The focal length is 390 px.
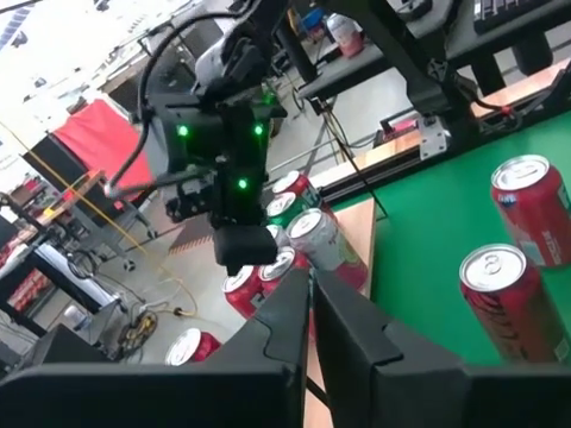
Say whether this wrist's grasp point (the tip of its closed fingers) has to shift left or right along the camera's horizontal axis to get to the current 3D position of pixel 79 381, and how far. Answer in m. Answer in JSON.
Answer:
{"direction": "left", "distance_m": 0.025}

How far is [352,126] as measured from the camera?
3.318 meters

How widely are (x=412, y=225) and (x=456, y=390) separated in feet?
2.099

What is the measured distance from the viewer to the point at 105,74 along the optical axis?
5163 millimetres

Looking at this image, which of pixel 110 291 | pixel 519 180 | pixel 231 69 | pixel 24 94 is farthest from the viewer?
pixel 24 94

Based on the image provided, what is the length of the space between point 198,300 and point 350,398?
2834mm

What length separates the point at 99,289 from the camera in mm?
3365

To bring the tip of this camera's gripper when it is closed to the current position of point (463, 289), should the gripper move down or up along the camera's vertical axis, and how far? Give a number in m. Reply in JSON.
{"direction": "down", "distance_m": 0.048}

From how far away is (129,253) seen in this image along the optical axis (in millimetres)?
4483

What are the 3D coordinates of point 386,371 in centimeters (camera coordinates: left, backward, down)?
(-1.4, -5.6, 2.3)

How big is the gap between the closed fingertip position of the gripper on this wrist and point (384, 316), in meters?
0.037

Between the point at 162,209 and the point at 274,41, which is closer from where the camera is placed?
the point at 274,41

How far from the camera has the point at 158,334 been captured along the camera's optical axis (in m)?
2.722

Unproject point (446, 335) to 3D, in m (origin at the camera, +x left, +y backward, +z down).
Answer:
(-0.190, -0.457, 0.144)

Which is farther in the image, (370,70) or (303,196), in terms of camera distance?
(370,70)

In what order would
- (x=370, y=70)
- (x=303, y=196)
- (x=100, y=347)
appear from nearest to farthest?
(x=303, y=196) < (x=370, y=70) < (x=100, y=347)

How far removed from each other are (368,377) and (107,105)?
606.7 cm

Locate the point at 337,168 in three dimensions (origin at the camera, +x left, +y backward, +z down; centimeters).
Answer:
(-12.7, -96.2, -11.3)

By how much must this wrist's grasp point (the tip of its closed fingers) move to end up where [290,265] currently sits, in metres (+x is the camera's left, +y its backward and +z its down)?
(0.001, -0.345, 0.041)

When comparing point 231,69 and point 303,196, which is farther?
point 303,196

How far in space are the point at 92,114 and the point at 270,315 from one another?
5975mm

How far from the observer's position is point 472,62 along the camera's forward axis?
898 mm

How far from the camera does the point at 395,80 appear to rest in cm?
352.5

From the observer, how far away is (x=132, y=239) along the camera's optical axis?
449.5 centimetres

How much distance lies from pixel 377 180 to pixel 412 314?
0.352 meters

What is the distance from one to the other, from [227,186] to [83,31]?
5.649 metres

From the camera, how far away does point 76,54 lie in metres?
4.971
